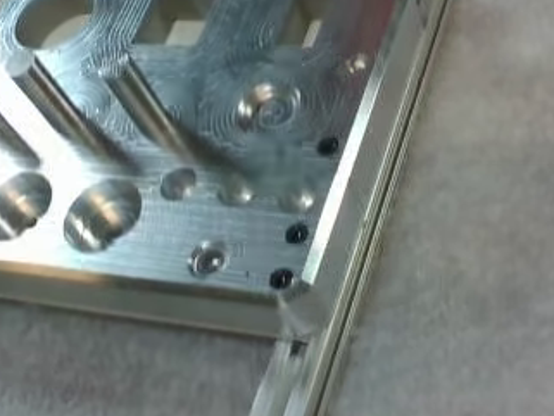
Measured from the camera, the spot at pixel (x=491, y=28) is 553mm away.
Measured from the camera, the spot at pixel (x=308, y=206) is 458mm away.
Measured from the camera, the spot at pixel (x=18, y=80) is 504mm away.
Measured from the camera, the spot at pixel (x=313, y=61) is 506mm away.
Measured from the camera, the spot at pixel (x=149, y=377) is 505mm away.
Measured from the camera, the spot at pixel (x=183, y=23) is 568mm away.
